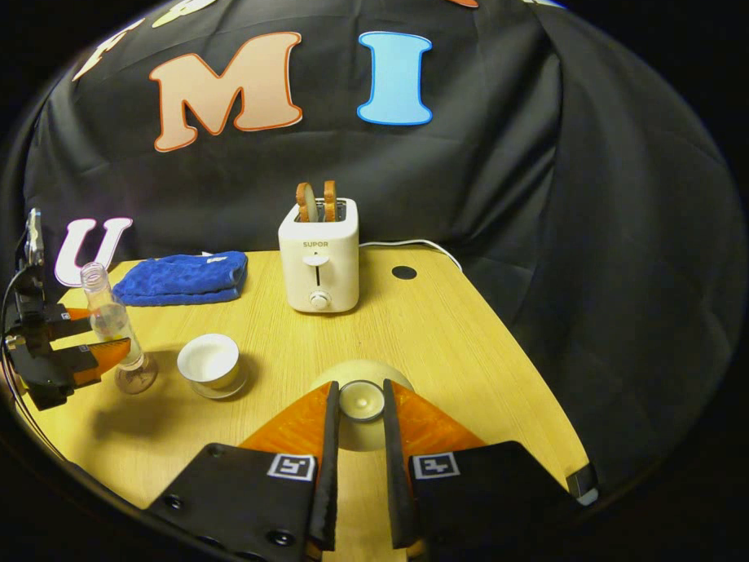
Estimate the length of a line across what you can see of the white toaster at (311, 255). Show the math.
True span ≈ 12.2 cm
Endpoints: (280, 255), (358, 255)
Apparent span = 358 - 280 = 78 px
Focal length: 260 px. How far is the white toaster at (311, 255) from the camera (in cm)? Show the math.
Distance = focal length × true span / apparent span = 260 × 12.2 / 78 = 40.7 cm
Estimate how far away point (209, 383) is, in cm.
26.4
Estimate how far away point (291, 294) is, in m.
0.441
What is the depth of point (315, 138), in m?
0.520
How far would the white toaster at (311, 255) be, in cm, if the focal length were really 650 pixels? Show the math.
Distance = focal length × true span / apparent span = 650 × 12.2 / 78 = 101.7 cm
